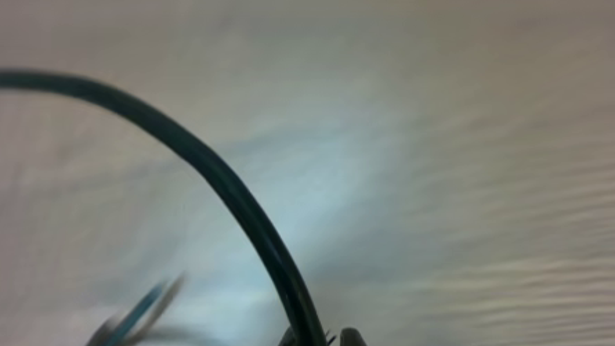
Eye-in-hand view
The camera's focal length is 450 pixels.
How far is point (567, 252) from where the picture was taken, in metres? 0.320 metres.
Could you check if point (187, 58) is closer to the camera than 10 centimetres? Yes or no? No.
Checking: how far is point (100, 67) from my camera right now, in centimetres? 34.3 centimetres.
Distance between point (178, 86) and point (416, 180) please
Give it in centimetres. 19.0 centimetres.
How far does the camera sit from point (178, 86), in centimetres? 34.1 centimetres.
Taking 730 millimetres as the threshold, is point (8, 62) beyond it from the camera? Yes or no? No.
